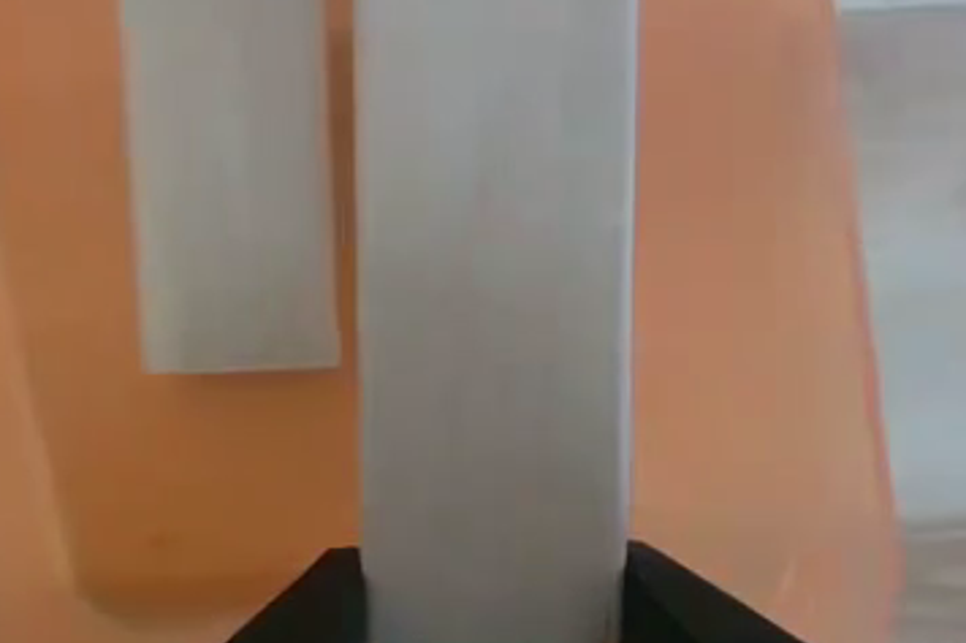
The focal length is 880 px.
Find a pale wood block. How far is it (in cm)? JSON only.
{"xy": [218, 6], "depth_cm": 12.8}
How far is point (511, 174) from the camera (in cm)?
9.4
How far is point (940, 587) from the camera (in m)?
0.186
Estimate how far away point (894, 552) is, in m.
0.184
